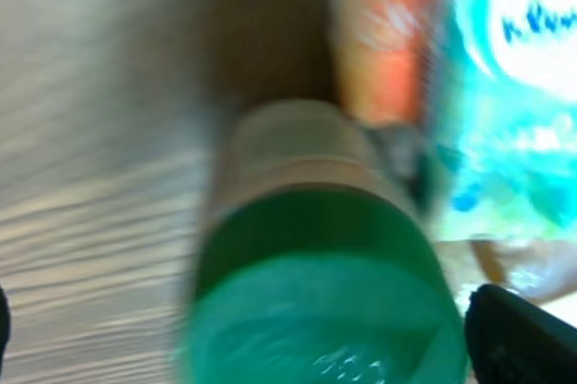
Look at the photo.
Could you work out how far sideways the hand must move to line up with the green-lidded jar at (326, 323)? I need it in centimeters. right by 1.8 centimeters
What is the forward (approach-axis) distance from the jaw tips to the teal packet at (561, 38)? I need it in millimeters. 37 millimeters
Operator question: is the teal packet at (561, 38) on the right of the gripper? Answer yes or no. yes
